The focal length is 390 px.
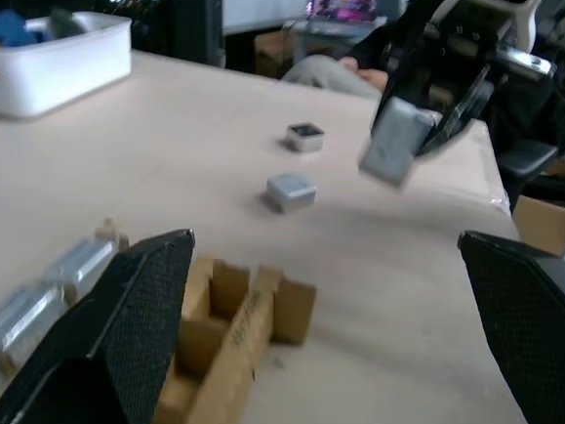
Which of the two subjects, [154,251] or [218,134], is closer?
[154,251]

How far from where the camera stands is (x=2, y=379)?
0.591ft

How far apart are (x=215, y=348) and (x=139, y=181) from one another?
0.800ft

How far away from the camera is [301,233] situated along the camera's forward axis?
1.175ft

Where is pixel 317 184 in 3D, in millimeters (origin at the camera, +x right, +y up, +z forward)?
(40, 31, 435)

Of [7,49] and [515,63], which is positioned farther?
[7,49]

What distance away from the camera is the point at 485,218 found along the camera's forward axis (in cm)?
40.8

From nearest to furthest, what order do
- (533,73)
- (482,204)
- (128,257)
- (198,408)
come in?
1. (128,257)
2. (198,408)
3. (533,73)
4. (482,204)

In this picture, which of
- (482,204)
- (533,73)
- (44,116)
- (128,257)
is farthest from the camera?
(44,116)

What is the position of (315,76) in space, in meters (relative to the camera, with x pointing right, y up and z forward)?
(0.075, 0.300, 0.858)

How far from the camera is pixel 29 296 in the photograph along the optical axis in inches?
8.35

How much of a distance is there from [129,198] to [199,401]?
9.64 inches

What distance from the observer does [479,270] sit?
90mm

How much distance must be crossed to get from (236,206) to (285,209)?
0.158 feet

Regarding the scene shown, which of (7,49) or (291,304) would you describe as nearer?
(291,304)

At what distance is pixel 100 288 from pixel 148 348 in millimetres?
15

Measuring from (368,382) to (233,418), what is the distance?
0.089 meters

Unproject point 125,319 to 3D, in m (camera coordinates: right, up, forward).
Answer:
(-0.026, -0.018, 0.064)

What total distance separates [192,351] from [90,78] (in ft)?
1.668

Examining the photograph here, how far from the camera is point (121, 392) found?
0.062 meters

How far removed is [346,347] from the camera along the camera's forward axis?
0.259 m

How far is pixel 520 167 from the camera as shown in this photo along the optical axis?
2.671ft

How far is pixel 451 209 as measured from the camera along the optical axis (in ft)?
1.362
